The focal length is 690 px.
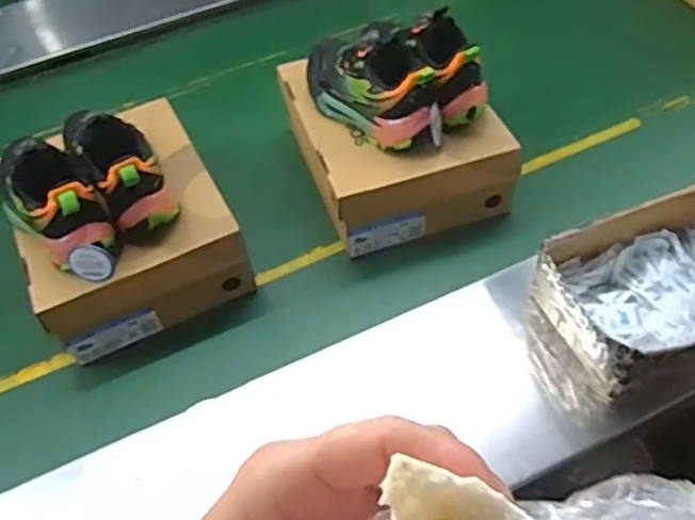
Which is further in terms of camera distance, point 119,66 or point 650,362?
point 119,66

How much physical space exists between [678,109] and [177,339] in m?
0.805

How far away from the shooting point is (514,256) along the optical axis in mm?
877

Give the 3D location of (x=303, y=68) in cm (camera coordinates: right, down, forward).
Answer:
(-6.2, -26.9, 97.1)

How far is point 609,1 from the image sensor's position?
4.252ft

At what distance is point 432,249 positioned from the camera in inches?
35.70

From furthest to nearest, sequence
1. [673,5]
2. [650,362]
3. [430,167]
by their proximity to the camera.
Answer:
[673,5] > [430,167] > [650,362]

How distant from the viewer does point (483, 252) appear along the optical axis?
34.85 inches

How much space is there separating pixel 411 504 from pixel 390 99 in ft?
2.244

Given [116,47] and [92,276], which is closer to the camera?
[92,276]

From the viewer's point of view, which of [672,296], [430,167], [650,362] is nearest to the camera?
[650,362]

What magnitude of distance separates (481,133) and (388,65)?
149 millimetres

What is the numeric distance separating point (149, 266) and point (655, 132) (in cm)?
74.7

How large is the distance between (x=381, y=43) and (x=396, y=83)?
0.066 metres

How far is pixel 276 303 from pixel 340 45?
0.342m

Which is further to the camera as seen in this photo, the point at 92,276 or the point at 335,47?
the point at 335,47

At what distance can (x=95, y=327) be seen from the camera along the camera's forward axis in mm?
790

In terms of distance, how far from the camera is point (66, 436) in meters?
0.780

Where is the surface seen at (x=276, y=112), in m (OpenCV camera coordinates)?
(-0.122, -0.255, 1.193)

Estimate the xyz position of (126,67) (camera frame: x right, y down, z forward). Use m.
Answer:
(-0.424, -0.369, 1.325)

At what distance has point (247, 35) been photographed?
1.360m

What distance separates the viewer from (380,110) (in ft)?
2.743

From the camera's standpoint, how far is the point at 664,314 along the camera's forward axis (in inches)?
29.36
